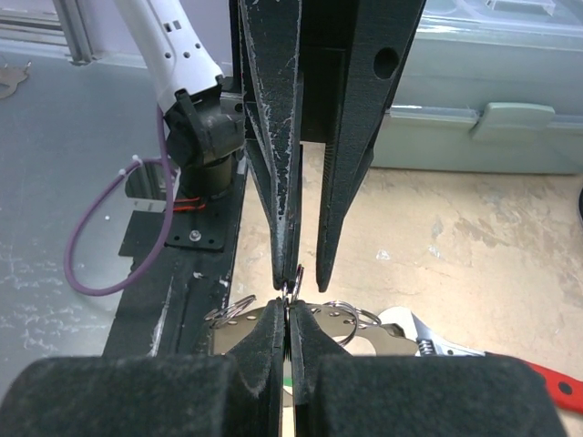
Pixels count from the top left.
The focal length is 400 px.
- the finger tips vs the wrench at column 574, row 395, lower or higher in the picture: Higher.
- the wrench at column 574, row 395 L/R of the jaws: Right.
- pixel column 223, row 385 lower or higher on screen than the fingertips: Lower.
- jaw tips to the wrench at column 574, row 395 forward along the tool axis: 2.4 in.
